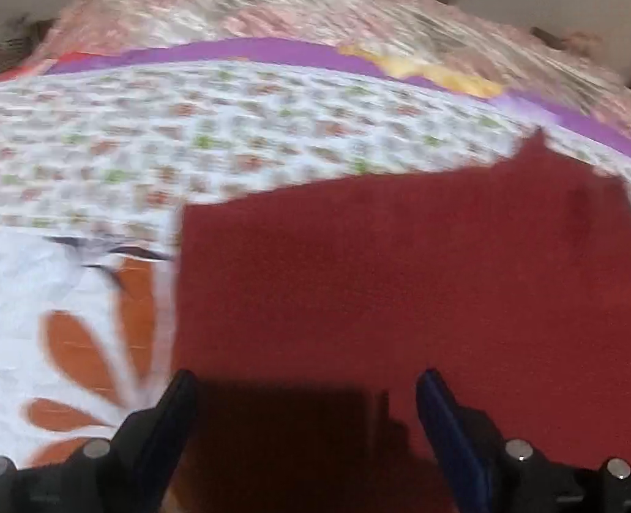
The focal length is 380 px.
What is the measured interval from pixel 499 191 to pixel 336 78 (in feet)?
0.465

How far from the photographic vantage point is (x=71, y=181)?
0.647 ft

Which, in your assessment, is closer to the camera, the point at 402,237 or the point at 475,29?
the point at 402,237

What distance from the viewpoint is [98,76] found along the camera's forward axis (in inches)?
9.76

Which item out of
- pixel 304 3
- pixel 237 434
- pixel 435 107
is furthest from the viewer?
pixel 304 3

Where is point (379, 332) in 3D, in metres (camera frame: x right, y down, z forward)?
(0.032, 0.037, 0.180)

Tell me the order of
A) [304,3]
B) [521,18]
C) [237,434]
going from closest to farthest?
[237,434] → [304,3] → [521,18]

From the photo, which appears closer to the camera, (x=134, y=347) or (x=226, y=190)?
(x=134, y=347)

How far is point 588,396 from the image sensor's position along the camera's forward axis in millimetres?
183

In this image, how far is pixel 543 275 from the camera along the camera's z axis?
0.213 meters

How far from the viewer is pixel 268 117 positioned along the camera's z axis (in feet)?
0.772

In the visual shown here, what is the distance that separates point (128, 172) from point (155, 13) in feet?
2.399

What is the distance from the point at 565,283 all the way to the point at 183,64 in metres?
0.322

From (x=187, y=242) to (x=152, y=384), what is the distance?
7.5cm

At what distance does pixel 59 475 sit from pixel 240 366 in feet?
0.347

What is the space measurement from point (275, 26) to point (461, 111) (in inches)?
24.83

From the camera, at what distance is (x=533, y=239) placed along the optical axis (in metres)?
0.219

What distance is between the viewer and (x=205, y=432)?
150mm

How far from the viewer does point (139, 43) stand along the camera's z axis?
609 mm

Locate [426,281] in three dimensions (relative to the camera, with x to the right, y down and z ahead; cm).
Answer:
(6.0, 1.3, 19.6)

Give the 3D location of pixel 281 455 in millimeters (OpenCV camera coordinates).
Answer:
(-15, 88, 149)

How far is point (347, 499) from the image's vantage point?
14.2 centimetres
